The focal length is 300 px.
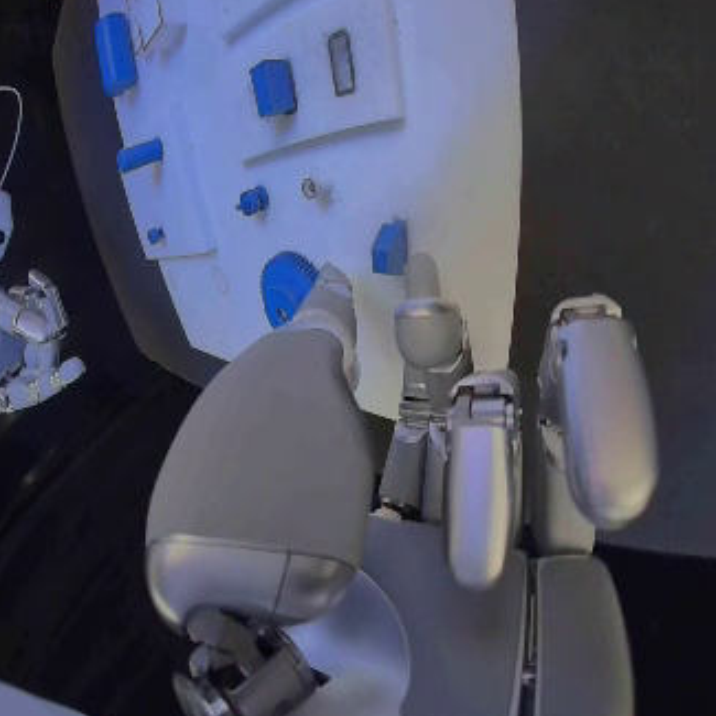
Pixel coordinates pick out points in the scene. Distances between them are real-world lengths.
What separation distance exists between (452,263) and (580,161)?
74mm

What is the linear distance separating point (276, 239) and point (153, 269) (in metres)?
0.26

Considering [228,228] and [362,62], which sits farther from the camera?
[228,228]

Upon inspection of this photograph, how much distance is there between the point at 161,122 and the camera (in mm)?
190

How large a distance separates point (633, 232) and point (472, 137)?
0.08 metres

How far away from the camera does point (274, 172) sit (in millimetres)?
175

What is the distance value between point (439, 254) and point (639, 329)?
11.1 centimetres

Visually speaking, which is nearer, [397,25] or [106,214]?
[397,25]

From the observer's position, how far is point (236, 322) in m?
0.28

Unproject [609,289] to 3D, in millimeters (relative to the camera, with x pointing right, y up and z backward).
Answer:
(120, 25, -112)

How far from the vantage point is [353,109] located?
12.6 centimetres

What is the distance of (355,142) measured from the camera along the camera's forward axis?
5.54 inches

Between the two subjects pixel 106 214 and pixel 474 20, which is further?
pixel 106 214

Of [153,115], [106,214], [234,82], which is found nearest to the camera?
[234,82]

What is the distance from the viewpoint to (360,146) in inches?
5.54

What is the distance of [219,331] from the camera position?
30.5 centimetres

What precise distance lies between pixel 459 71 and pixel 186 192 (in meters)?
0.22

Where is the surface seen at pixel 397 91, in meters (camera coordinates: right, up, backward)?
(0.017, 0.096, -0.115)

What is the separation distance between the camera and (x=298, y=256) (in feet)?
0.64

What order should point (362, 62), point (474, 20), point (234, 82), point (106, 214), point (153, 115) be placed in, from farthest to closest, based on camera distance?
point (106, 214) > point (153, 115) > point (234, 82) > point (362, 62) > point (474, 20)

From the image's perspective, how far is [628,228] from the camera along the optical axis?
0.313 ft

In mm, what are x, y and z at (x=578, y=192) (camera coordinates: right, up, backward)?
(96, 57, -102)

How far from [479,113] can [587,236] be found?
0.217ft
